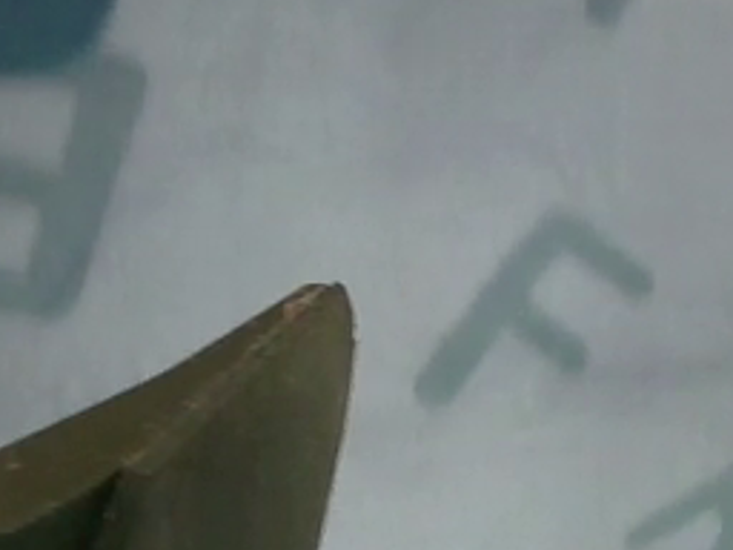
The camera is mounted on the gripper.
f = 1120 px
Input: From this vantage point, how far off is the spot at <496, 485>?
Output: approximately 28.6 centimetres
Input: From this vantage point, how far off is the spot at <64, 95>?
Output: approximately 23.0 centimetres
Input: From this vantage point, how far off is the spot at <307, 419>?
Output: approximately 13.7 centimetres
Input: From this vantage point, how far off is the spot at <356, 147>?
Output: approximately 24.4 centimetres
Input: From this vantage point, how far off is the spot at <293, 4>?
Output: approximately 23.0 centimetres
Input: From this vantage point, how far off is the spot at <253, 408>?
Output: approximately 11.7 centimetres
